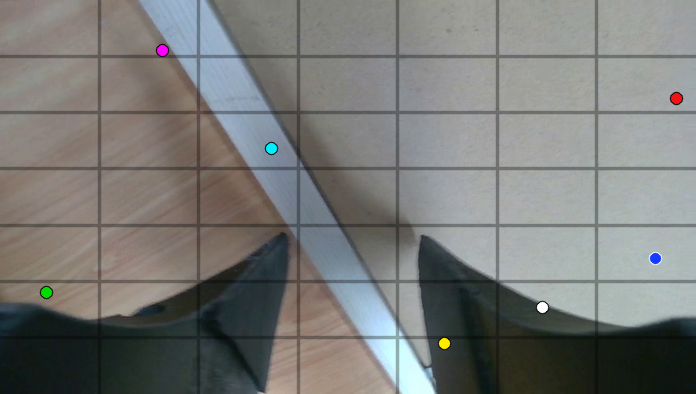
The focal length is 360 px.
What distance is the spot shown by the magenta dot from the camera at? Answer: approximately 11.7 centimetres
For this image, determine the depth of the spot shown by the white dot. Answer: approximately 7.7 centimetres
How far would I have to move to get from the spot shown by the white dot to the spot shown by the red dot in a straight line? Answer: approximately 17.0 centimetres
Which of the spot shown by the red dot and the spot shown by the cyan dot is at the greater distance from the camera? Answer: the spot shown by the red dot
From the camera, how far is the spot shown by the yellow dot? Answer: approximately 10.3 centimetres
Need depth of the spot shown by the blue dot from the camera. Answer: approximately 21.7 centimetres
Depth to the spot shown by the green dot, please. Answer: approximately 13.6 centimetres
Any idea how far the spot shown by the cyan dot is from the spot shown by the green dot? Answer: approximately 10.5 centimetres
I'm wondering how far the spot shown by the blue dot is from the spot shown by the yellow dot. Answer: approximately 19.6 centimetres
